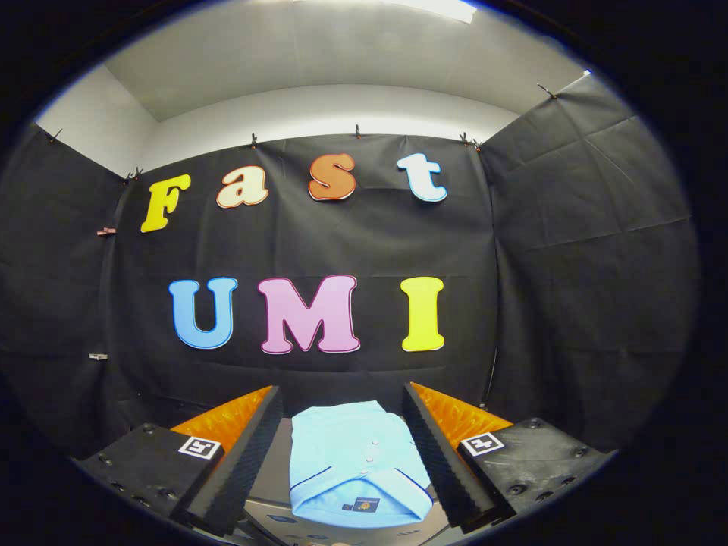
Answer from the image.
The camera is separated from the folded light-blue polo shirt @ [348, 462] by 26.7 cm.
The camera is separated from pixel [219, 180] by 92.3 cm.
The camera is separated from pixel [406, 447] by 29.6 cm.
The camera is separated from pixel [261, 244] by 87.2 cm.
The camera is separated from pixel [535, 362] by 65.4 cm.
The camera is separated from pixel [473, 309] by 84.8 cm.
